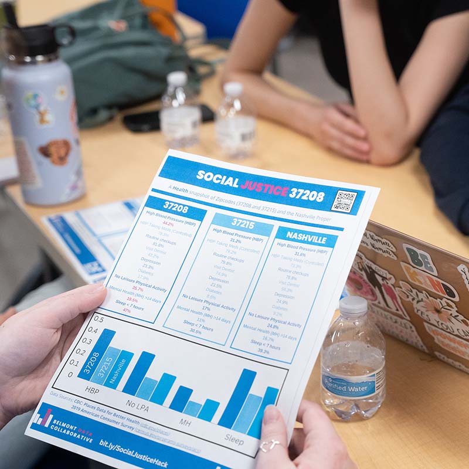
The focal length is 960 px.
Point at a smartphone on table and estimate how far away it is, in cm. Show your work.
Location: (154, 119)
Edge pixels: (123, 124), (214, 114)
Size in pixels = √((214 − 123)² + (124 − 114)²) = 92 px
Actual size ≈ 15.2 cm
Depth = focal length × actual size ÷ size in pixels = 960 × 15.2 ÷ 92 = 158.6 cm
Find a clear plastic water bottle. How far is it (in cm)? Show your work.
Location: (353, 364)
Edge pixels: (352, 419), (353, 296)
Size in pixels = √((353 − 352)² + (419 − 296)²) = 123 px
Actual size ≈ 12.0 cm
Depth = focal length × actual size ÷ size in pixels = 960 × 12.0 ÷ 123 = 93.7 cm
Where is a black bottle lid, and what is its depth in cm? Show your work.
Location: (37, 39)
Edge pixels: (4, 43), (74, 35)
Size in pixels = √((74 − 4)² + (43 − 35)²) = 70 px
Actual size ≈ 9.0 cm
Depth = focal length × actual size ÷ size in pixels = 960 × 9.0 ÷ 70 = 123.4 cm
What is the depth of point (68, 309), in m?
0.91
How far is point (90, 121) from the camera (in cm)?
159.3
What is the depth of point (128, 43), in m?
1.66
